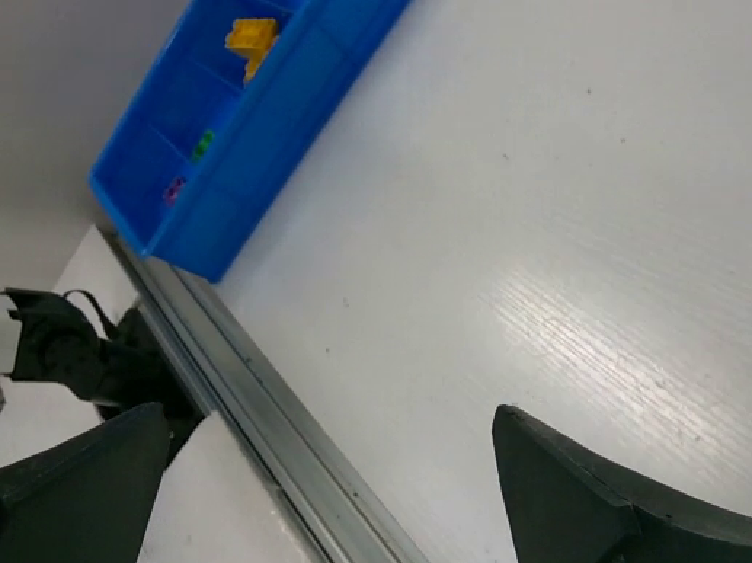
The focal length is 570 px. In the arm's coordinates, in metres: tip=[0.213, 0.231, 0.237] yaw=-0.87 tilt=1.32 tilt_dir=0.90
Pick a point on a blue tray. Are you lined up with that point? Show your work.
Blue tray: pixel (197, 224)
Spot straight below the gripper: (581, 500)
Gap right in the image ≈ -0.283 m
Gap up in the image ≈ 0.254 m
Image right, in the arm's axes = (cos(yaw), sin(yaw)) = (cos(-0.87), sin(-0.87)) = (0.645, -0.764)
Image up, in the arm's axes = (-sin(yaw), cos(yaw)) = (0.764, 0.645)
Move = gap right × image right + gap up × image up = -0.283 × (0.645, -0.764) + 0.254 × (0.764, 0.645) = (0.012, 0.380) m
Goal = tip + move = (0.213, 0.231) + (0.012, 0.380) = (0.225, 0.611) m
Distance to move = √(0.012² + 0.380²) = 0.380 m
Lined up (within 0.02 m)? 0.380 ≥ 0.02, so no
